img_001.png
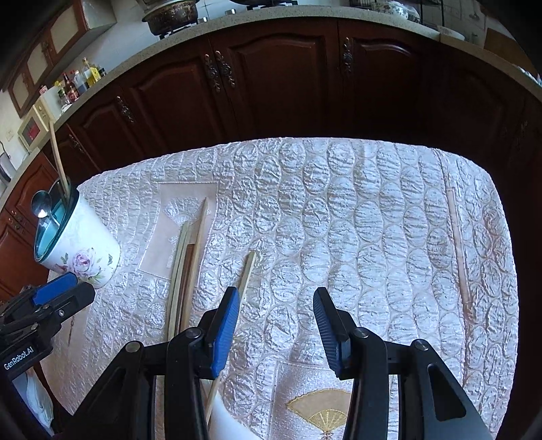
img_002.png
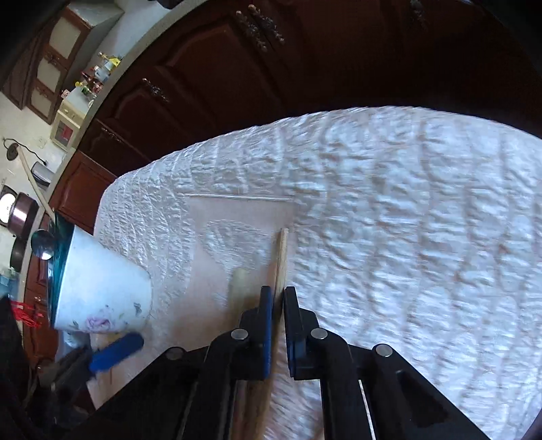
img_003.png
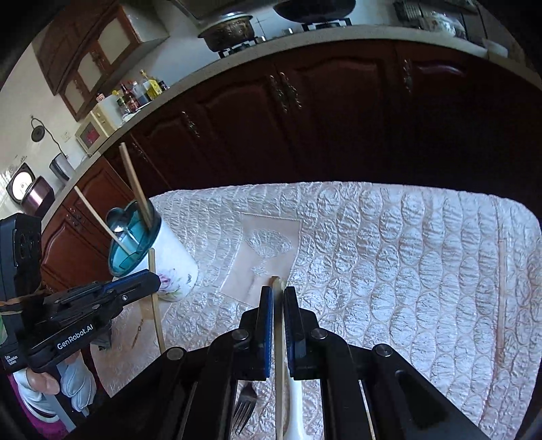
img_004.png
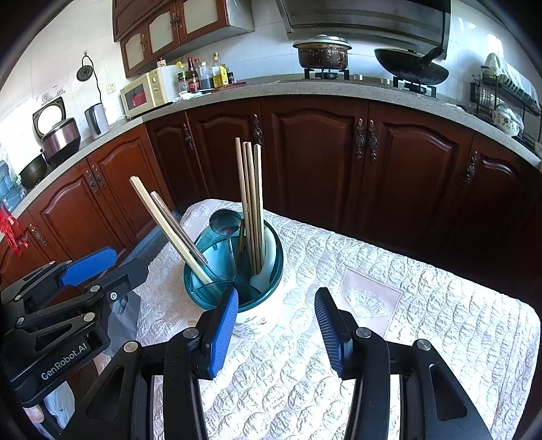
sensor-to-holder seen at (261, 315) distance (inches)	8.7
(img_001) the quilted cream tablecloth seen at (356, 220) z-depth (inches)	8.2
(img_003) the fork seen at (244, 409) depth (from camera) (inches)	7.1
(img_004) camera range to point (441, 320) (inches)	8.9
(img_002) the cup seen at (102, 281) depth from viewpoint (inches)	5.8
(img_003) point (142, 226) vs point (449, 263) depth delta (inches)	4.7
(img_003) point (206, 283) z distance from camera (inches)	12.2
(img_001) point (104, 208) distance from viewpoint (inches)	11.4
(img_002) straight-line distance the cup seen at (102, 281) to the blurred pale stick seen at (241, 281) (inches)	5.5
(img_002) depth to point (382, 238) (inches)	4.0
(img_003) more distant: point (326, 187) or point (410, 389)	point (326, 187)
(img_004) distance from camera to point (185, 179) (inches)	44.8
